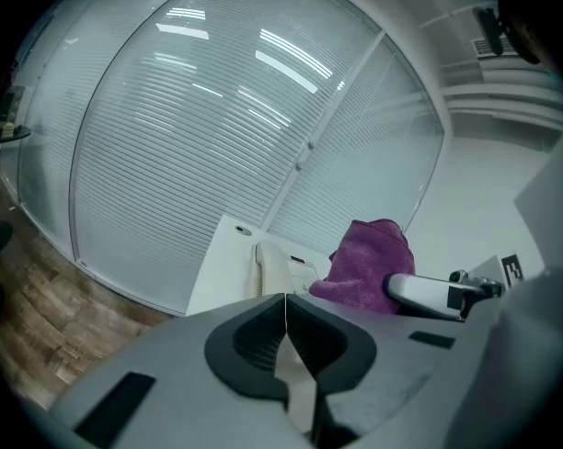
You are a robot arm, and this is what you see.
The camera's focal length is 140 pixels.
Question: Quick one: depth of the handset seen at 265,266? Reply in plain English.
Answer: 20.4 centimetres from the camera.

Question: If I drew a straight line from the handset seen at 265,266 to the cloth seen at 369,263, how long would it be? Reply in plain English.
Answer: Around 14.2 centimetres.

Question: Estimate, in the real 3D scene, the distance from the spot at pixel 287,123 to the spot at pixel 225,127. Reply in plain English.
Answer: The distance is about 25.2 centimetres.

